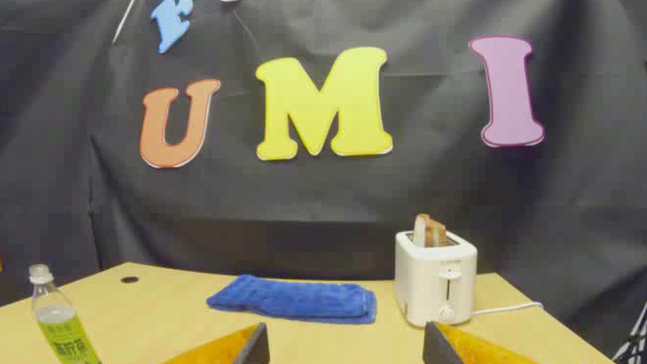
the surface at (213, 218) depth value = 0.82 m
the surface at (378, 278) → the surface at (322, 248) length = 0.16 m
depth of the surface at (404, 198) = 0.68 m
range to the surface at (407, 51) = 0.69 m
the surface at (322, 248) distance from lens = 0.74 m
the surface at (541, 13) camera depth = 0.54 m
